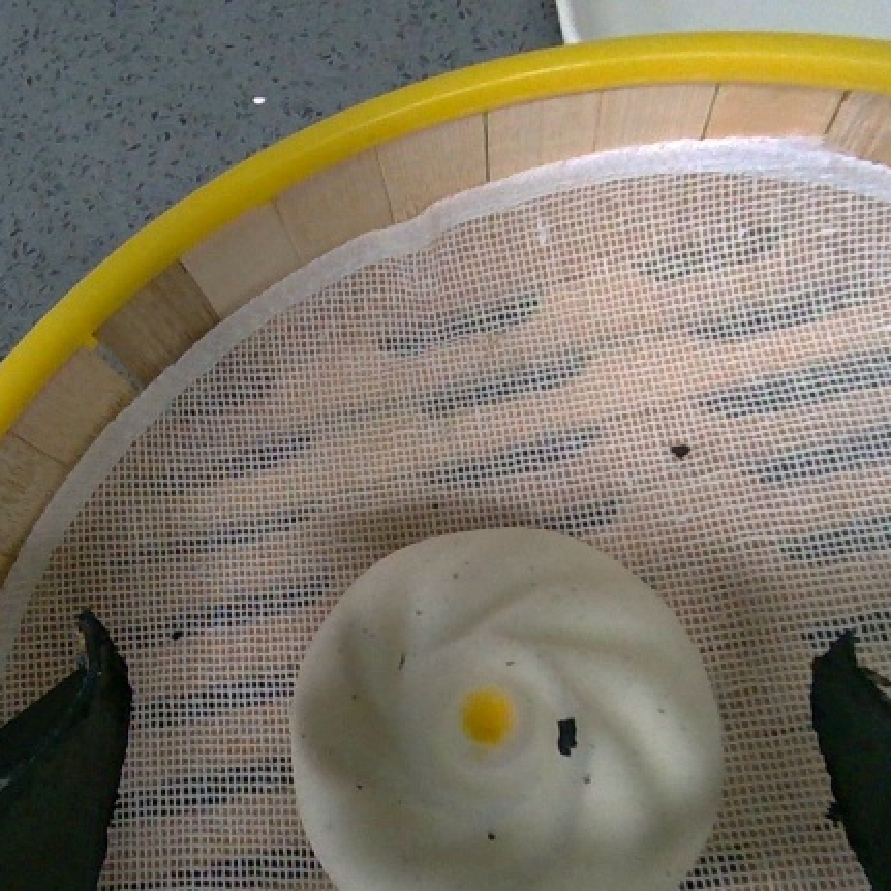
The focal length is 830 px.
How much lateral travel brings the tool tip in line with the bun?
0.004 metres to the right
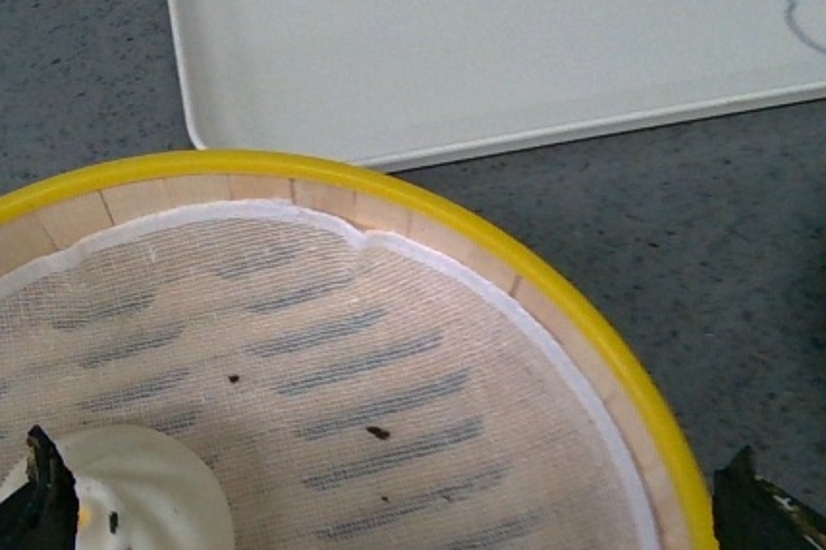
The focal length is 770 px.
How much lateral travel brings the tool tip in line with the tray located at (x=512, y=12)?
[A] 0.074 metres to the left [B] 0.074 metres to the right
B
